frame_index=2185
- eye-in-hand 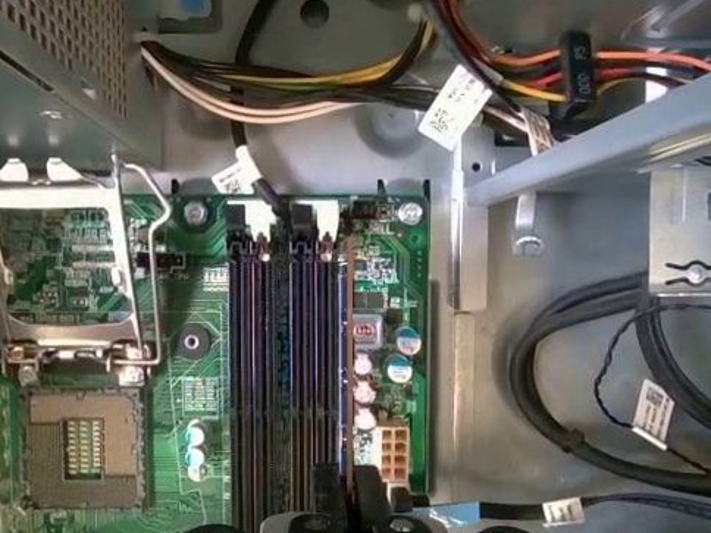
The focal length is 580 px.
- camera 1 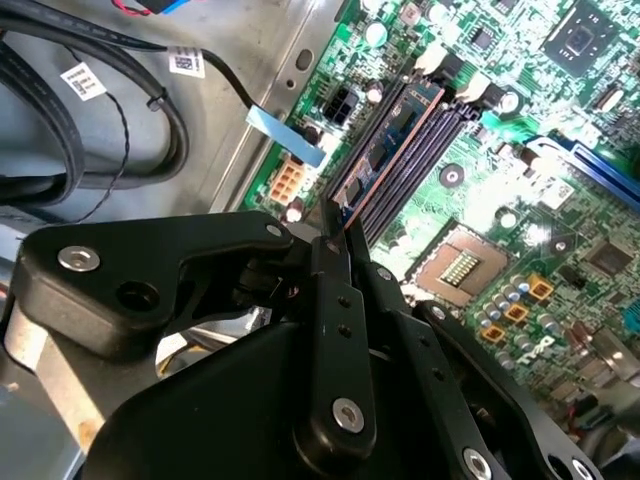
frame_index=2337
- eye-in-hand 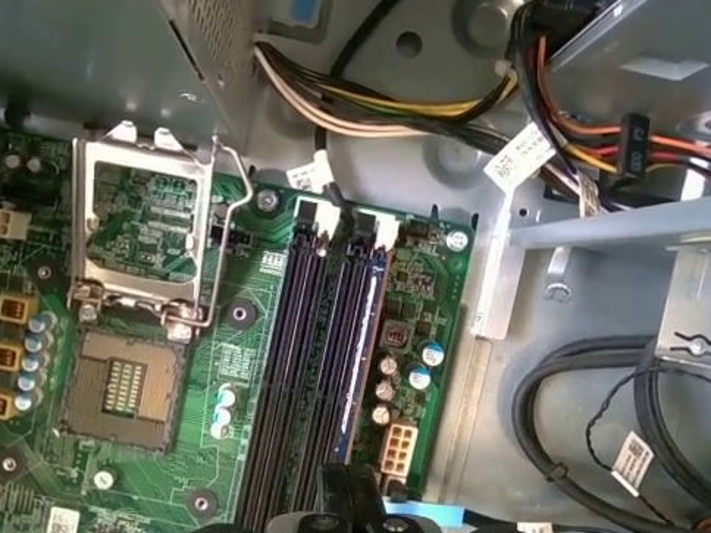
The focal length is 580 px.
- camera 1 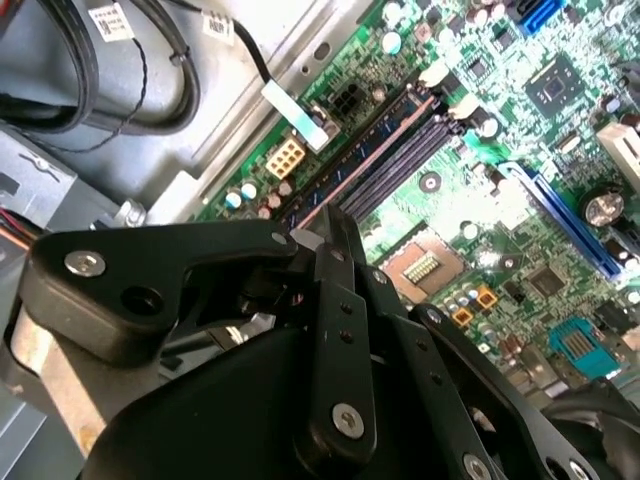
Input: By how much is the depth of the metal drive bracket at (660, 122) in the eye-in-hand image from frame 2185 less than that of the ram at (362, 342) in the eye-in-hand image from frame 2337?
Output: 10.3 centimetres.
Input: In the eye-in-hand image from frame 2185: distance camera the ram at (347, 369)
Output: 18.8 centimetres.
